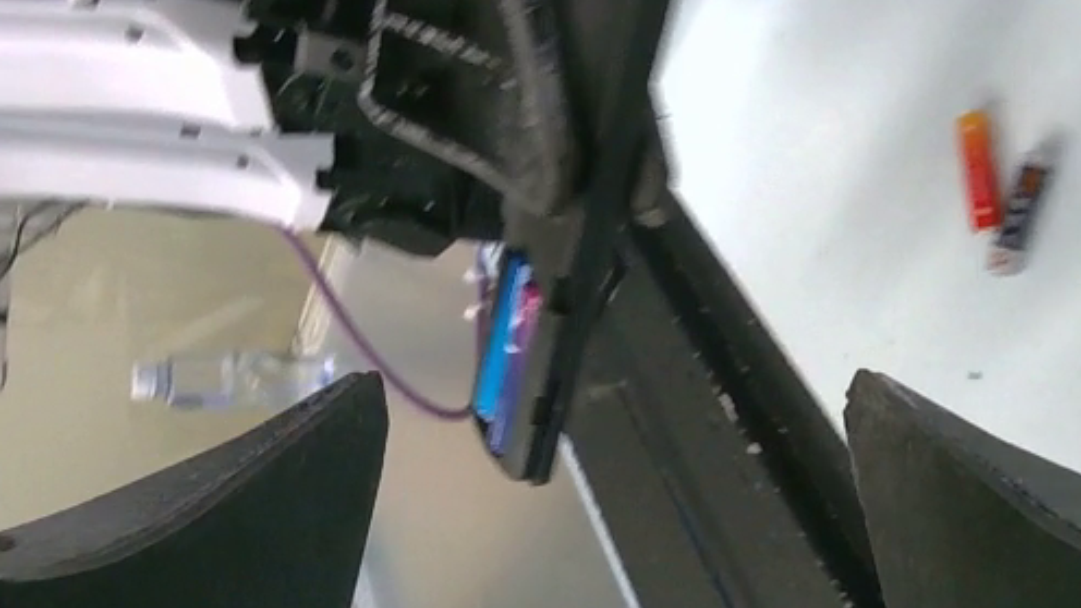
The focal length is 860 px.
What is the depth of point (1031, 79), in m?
0.292
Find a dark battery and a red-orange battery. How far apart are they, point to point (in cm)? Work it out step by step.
Dark battery: pixel (1012, 240), depth ≈ 28.7 cm
Red-orange battery: pixel (973, 125), depth ≈ 30.0 cm
Difference across the image ≈ 4.2 cm
Depth difference = 30.0 - 28.7 = 1.3 cm
Straight-line distance = sqrt(difference across the image^2 + depth difference^2) = sqrt(4.2^2 + 1.3^2) = 4.4 cm
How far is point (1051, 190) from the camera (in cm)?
28.4
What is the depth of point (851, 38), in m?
0.359
